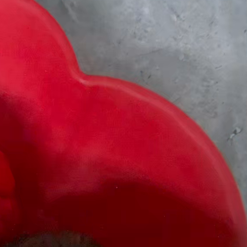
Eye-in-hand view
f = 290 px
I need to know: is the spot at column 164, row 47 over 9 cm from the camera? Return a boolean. True
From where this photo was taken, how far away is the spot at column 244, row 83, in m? About 0.156 m from the camera.
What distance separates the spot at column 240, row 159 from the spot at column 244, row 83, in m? Looks like 0.033 m.
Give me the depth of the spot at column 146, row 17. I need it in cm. Somewhere near 16.4 cm.
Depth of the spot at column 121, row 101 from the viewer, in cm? Looks like 10.3 cm.
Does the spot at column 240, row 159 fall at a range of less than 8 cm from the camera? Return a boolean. False
